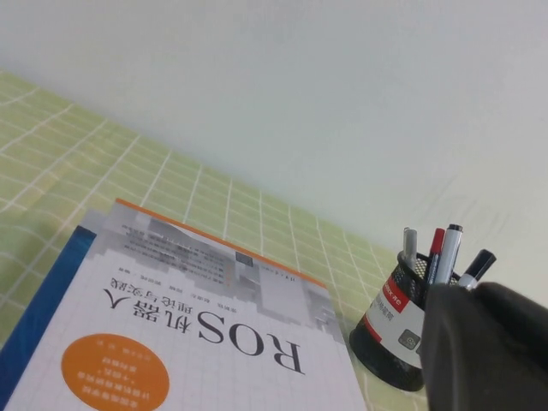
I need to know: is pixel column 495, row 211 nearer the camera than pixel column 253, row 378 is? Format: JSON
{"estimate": false}
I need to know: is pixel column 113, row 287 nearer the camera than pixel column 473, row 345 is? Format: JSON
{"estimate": false}
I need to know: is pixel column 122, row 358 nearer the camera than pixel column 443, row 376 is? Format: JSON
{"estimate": false}
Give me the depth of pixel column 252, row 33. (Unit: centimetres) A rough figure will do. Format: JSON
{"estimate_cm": 71}
